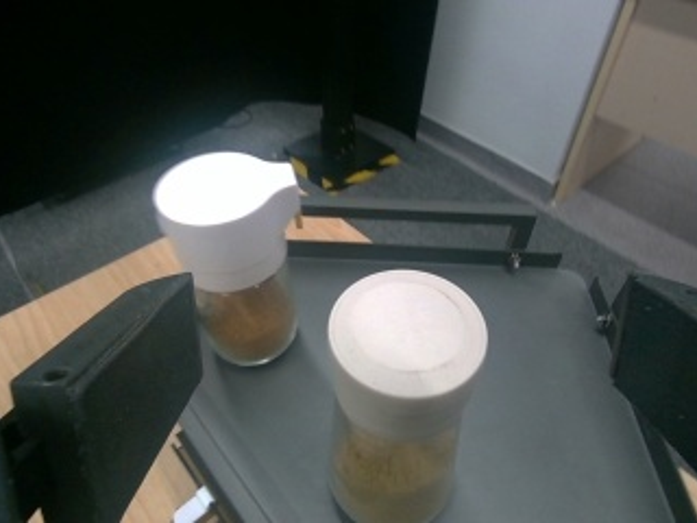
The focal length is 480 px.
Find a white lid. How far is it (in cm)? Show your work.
Position in the image: (406, 325)
Edges: (408, 271), (408, 434)
Span in pixels = 434 - 271 = 163 px
Actual span ~ 6.7 cm
Distance from the camera = focal length * actual span / span in pixels = 480 * 6.7 / 163 = 19.7 cm
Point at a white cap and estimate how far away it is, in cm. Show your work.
Position in the image: (225, 195)
Edges: (167, 233), (299, 206)
Span in pixels = sqrt((299 - 167)**2 + (233 - 206)**2) = 135 px
Actual span ~ 7.0 cm
Distance from the camera = focal length * actual span / span in pixels = 480 * 7.0 / 135 = 24.9 cm
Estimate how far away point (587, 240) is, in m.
1.639
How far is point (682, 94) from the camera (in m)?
1.346
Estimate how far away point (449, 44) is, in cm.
180.6
